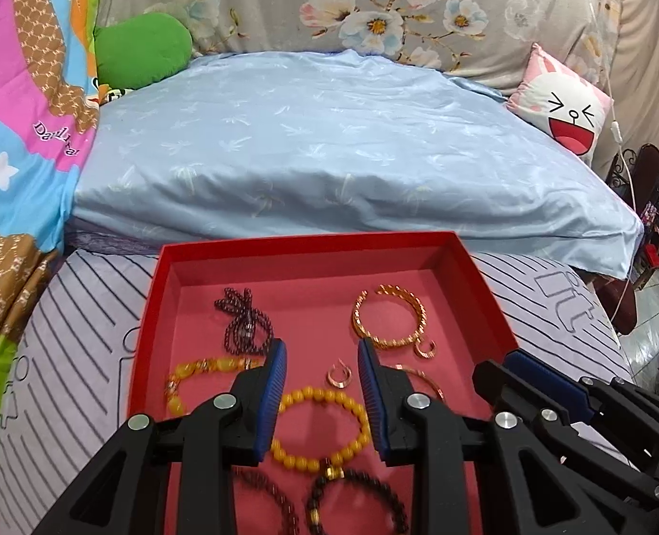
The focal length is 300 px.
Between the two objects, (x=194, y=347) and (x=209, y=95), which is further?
(x=209, y=95)

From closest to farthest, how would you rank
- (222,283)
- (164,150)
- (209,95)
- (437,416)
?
(437,416) < (222,283) < (164,150) < (209,95)

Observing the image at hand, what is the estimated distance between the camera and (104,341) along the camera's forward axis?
0.185 m

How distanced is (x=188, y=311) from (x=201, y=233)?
14.3 cm

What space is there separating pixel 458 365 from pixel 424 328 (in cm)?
4.1

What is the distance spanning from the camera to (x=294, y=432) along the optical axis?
16.5 centimetres

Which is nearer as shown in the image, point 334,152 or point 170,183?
point 170,183

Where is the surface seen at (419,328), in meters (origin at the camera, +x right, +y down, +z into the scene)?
(0.070, 0.047, 0.218)

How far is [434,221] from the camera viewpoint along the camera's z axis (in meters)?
0.353

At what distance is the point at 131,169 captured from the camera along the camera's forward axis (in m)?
0.285

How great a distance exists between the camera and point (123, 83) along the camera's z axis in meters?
0.542

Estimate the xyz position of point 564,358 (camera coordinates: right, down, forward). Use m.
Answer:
(0.231, 0.088, 0.209)

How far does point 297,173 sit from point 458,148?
0.281m

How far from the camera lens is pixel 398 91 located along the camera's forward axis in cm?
62.5

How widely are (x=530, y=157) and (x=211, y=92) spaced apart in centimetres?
67.8

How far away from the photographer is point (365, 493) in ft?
0.458

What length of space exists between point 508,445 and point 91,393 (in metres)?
0.252

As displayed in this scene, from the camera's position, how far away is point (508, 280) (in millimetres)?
271

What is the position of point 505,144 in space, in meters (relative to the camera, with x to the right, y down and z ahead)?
(0.367, -0.256, 0.495)

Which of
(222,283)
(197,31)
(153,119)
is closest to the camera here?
(222,283)

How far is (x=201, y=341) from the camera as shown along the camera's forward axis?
0.653 feet

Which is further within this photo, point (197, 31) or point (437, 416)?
point (197, 31)

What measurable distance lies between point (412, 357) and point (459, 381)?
0.137ft
